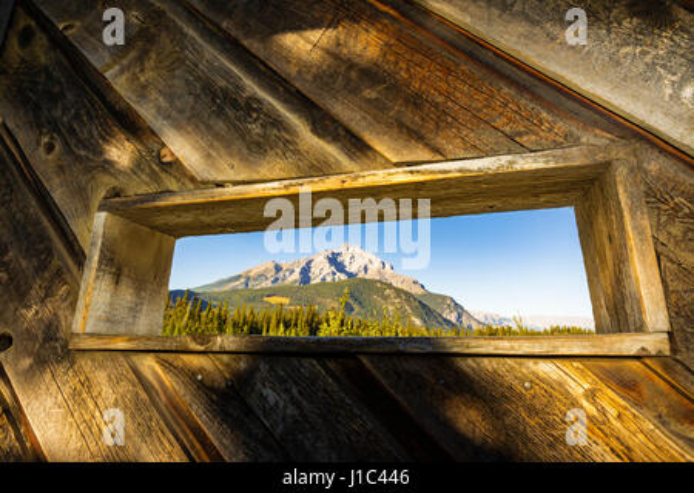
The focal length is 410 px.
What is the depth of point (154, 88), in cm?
76.6
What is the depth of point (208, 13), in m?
0.770
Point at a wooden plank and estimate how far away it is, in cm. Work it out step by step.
Position in the image: (384, 342)
Edge pixels: (70, 342), (667, 342)
Size in pixels = 667 - 70 = 597 px
Real size ≈ 76.4 cm
Distance from the camera = focal length * real size / size in pixels = 410 * 76.4 / 597 = 52.5 cm
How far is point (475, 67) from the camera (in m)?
0.641
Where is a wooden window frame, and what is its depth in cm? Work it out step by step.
Position in the image: (451, 190)
Edge pixels: (85, 268), (650, 236)
Size in pixels = sqrt((650 - 85)^2 + (268 - 236)^2) = 566 px
Real size ≈ 86.9 cm
Distance from the camera = focal length * real size / size in pixels = 410 * 86.9 / 566 = 62.9 cm
